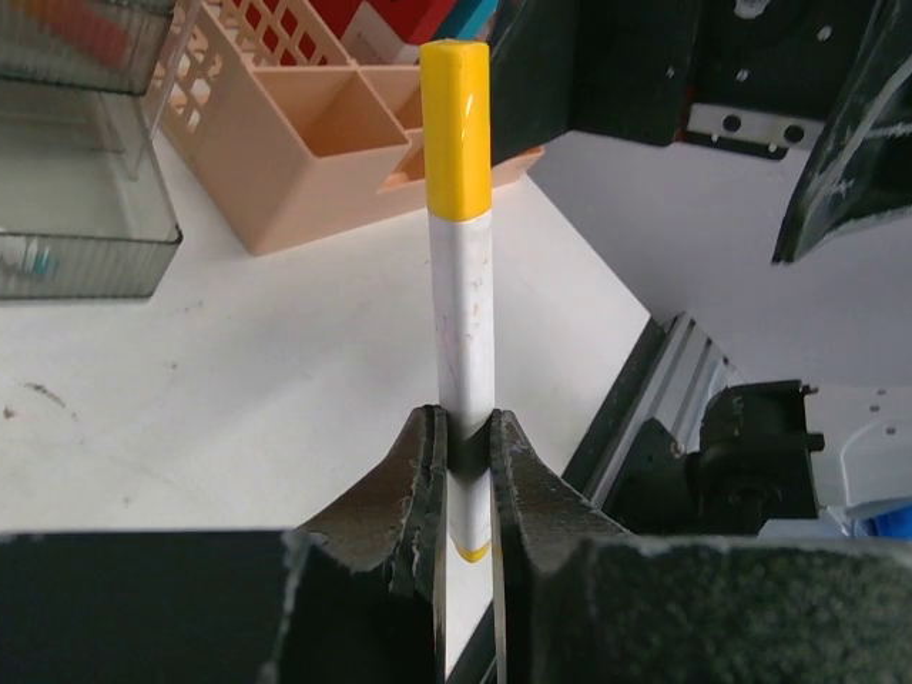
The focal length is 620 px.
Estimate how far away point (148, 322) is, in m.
0.32
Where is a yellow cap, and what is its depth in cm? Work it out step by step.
Location: (455, 71)
Edges: (453, 40), (458, 221)
Apparent size = sqrt((458 - 453)^2 + (221 - 40)^2) = 181 px
Actual size: about 3.1 cm
Depth = focal length * actual size / apparent size = 620 * 3.1 / 181 = 10.6 cm
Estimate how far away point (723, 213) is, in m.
0.65
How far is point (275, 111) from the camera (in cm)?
32.3
